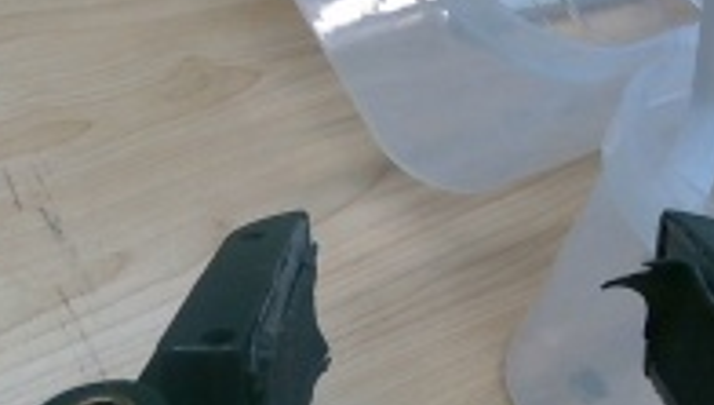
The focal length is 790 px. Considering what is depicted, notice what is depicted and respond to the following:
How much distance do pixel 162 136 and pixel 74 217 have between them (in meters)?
0.045

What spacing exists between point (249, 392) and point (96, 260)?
0.180 meters

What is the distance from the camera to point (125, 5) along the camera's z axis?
1.076 ft

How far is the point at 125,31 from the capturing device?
31.8 cm

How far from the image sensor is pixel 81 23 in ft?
1.039

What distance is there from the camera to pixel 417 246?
0.269 meters

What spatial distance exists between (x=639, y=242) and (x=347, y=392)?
3.91 inches

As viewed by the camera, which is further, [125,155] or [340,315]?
[125,155]

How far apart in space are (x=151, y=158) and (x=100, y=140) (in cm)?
1.8

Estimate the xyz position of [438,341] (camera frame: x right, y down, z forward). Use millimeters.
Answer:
(26, 44, 245)

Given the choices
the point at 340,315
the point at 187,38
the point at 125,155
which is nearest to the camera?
the point at 340,315

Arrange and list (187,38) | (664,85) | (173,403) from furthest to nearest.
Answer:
(187,38) > (664,85) > (173,403)

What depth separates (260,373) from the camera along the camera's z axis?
7.9cm

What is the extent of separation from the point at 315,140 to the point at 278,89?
0.029 metres

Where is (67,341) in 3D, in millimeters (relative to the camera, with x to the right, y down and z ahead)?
(-80, 39, 226)

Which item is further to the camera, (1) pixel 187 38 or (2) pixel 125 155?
(1) pixel 187 38

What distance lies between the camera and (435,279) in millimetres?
261

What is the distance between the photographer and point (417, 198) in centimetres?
28.5

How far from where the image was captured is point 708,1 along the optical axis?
5.90 inches

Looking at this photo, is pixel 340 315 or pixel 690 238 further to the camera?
pixel 340 315

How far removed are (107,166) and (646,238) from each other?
0.181 metres

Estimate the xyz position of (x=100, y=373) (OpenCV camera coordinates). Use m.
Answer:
(-0.070, 0.047, 0.220)

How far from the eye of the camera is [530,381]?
225 mm
